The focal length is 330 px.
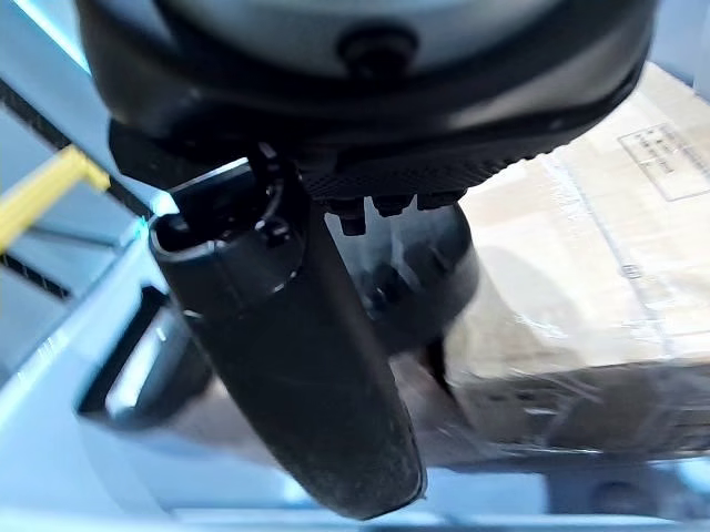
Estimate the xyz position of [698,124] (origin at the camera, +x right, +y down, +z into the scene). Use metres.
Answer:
(0.189, -0.084, 0.179)

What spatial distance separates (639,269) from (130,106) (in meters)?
0.206

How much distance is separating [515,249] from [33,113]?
917mm

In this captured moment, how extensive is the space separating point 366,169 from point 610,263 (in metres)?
0.162

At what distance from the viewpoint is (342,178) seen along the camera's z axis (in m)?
0.072

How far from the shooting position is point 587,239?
0.179m

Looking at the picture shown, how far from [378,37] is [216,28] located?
0.023 meters

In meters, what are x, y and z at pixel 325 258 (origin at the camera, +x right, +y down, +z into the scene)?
(-0.006, -0.004, 0.067)

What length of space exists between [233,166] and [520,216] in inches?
7.41

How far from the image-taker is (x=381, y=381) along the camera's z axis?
79 millimetres

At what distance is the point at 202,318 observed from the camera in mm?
64

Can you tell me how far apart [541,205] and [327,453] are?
188mm

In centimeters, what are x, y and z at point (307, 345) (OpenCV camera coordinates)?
(-1.0, 1.4, 6.9)

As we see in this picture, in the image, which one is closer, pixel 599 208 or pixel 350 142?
pixel 350 142

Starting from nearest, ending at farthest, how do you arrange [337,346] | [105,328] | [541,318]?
1. [337,346]
2. [541,318]
3. [105,328]

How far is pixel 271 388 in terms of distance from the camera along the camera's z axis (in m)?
0.071

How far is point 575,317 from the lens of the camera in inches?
6.51

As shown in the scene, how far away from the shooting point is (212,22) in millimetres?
46

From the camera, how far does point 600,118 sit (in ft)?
0.192

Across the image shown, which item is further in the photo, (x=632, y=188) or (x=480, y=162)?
(x=632, y=188)

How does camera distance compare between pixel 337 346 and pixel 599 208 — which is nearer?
pixel 337 346

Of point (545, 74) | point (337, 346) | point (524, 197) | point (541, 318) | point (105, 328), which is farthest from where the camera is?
point (105, 328)

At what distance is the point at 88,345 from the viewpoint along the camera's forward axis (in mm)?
309
